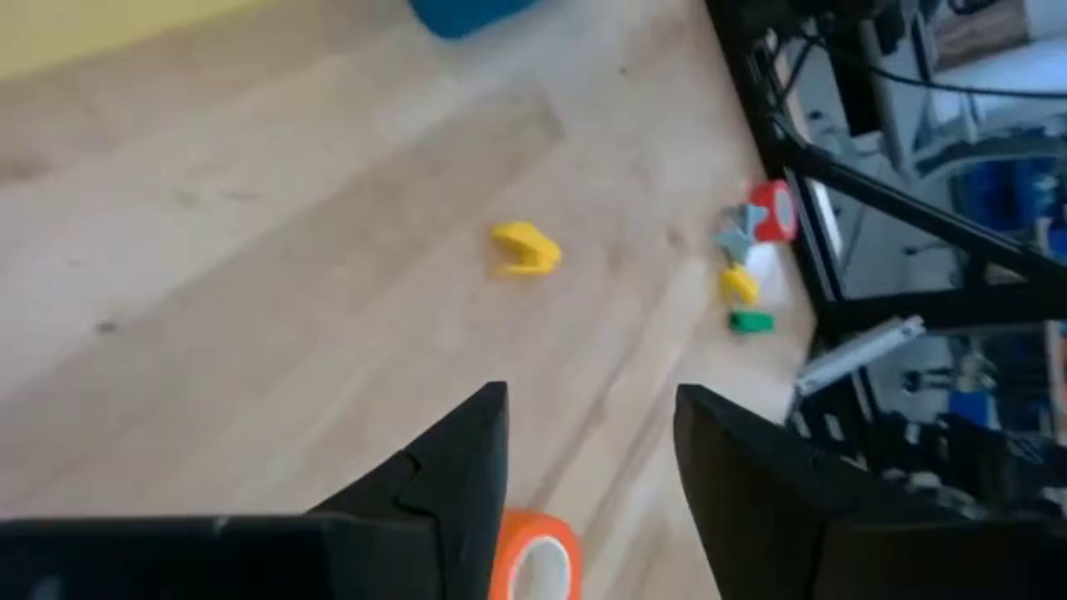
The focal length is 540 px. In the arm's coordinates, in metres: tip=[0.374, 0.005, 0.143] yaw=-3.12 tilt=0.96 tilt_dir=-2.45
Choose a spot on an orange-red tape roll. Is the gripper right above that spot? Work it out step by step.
Orange-red tape roll: pixel (536, 532)
Spot straight below the gripper: (281, 402)
Gap right in the image ≈ 0.118 m
Gap up in the image ≈ -0.062 m
Image right, in the arm's axes = (cos(yaw), sin(yaw)) = (cos(-3.12), sin(-3.12)) = (-1.000, -0.022)
Image up, in the arm's axes = (-sin(yaw), cos(yaw)) = (0.022, -1.000)
Move = gap right × image right + gap up × image up = 0.118 × (-1.000, -0.022) + (-0.062) × (0.022, -1.000) = (-0.119, 0.059) m
Goal = tip + move = (0.374, 0.005) + (-0.119, 0.059) = (0.255, 0.064) m
Length of the move = √((-0.119)² + 0.059²) = 0.133 m
Lined up (within 0.02 m)? 0.133 ≥ 0.02, so no
